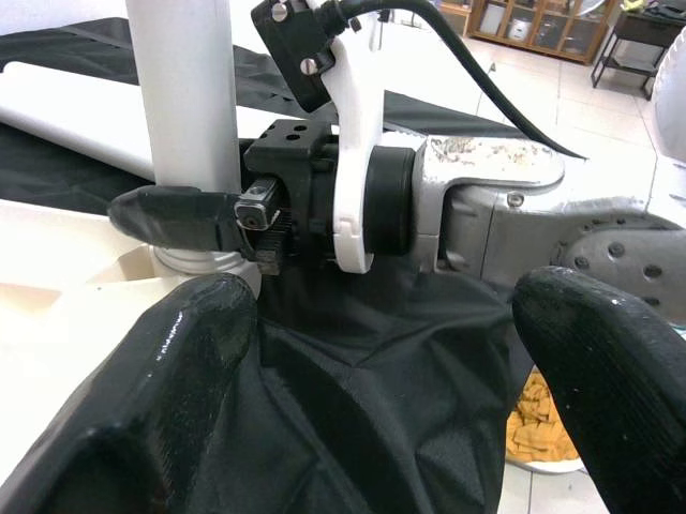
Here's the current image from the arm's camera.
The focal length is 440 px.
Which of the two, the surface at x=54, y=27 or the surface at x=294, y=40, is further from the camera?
The surface at x=54, y=27
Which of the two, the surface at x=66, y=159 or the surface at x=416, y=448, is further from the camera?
The surface at x=66, y=159
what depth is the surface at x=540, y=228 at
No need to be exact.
15 cm
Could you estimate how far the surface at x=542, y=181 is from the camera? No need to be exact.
15 cm
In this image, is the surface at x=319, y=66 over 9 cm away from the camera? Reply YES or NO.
YES
